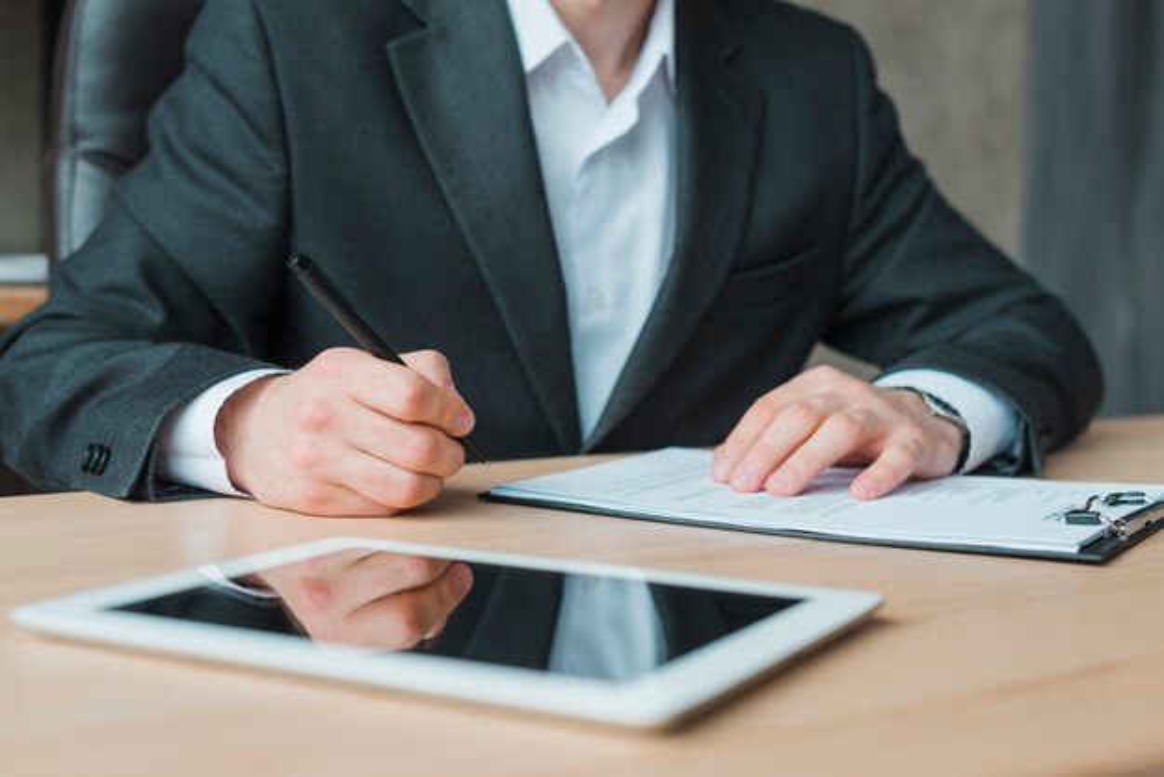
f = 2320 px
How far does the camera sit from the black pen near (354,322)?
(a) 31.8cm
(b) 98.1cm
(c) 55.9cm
b
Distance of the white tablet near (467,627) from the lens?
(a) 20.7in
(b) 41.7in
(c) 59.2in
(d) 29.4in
d
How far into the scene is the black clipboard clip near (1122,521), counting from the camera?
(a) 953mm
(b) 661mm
a
